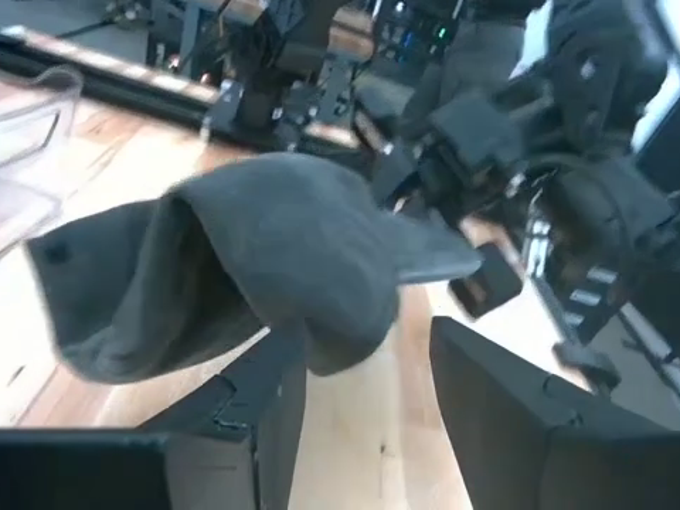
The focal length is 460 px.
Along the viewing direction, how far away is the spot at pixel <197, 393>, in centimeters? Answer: Estimated at 6.7 cm.
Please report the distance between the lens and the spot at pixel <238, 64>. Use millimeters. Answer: Close to 551 mm.
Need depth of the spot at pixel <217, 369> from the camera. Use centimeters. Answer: The spot at pixel <217, 369> sits about 29.3 cm away.
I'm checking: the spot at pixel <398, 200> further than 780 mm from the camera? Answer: no
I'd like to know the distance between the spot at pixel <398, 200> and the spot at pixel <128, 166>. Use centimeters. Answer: About 29.5 cm apart.
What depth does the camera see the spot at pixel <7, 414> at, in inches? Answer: The spot at pixel <7, 414> sits about 8.9 in away.
